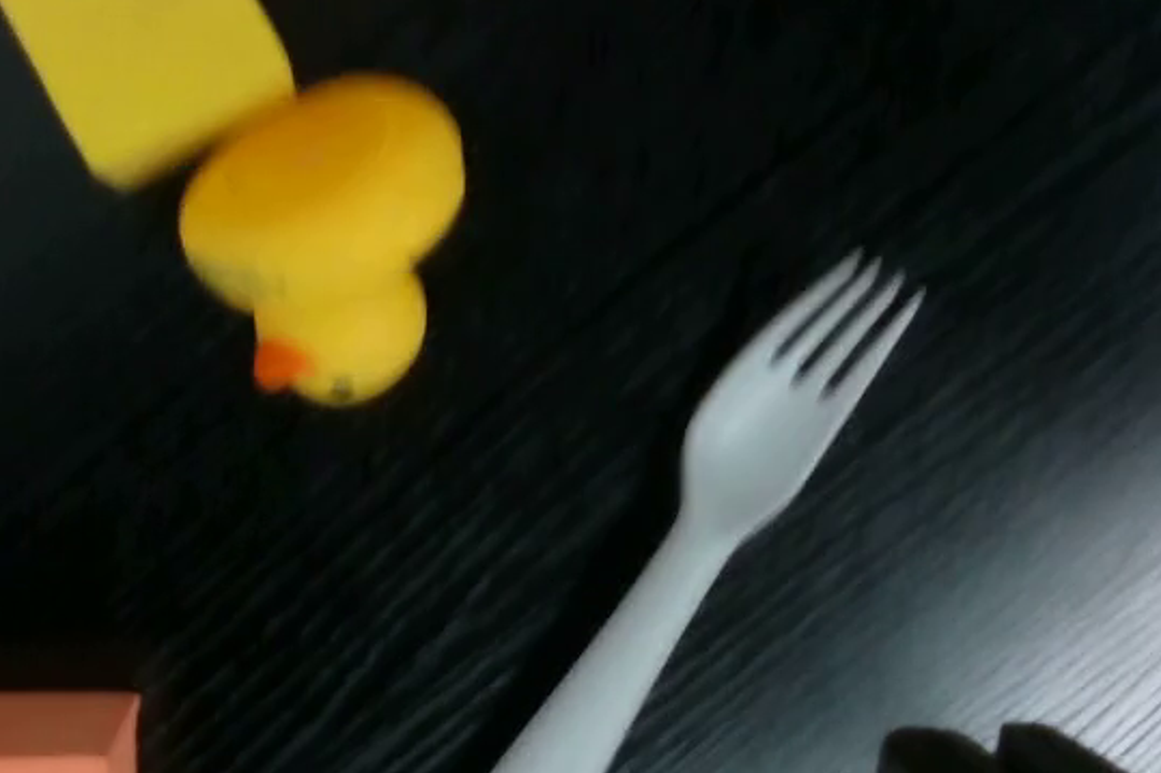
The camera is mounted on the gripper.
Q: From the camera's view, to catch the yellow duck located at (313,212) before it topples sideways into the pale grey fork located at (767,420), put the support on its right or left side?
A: right
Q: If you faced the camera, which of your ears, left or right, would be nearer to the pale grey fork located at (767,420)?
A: left
